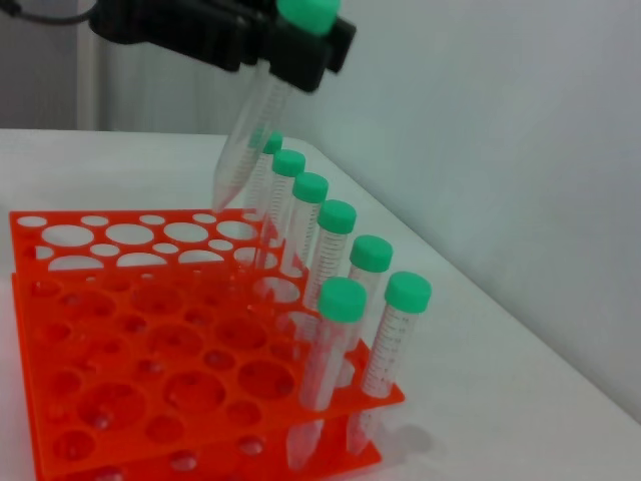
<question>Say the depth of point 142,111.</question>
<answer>127.1 centimetres.</answer>
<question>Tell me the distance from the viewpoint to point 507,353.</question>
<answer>46.5 centimetres.</answer>
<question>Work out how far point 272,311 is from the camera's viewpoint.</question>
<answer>36.7 centimetres.</answer>
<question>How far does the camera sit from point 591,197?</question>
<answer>45.9 centimetres.</answer>
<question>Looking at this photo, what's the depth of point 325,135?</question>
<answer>73.3 centimetres.</answer>
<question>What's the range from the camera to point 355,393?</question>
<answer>30.7 centimetres.</answer>
